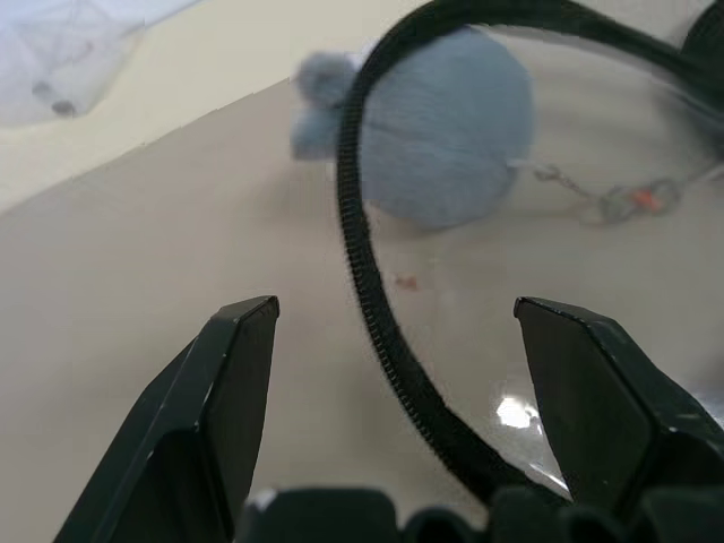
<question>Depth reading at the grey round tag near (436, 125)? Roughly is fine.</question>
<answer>roughly 15 cm</answer>
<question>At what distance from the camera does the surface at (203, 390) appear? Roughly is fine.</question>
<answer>roughly 6 cm</answer>
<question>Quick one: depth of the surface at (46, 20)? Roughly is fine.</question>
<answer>roughly 37 cm</answer>
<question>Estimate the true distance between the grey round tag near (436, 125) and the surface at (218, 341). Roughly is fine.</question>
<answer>roughly 11 cm</answer>
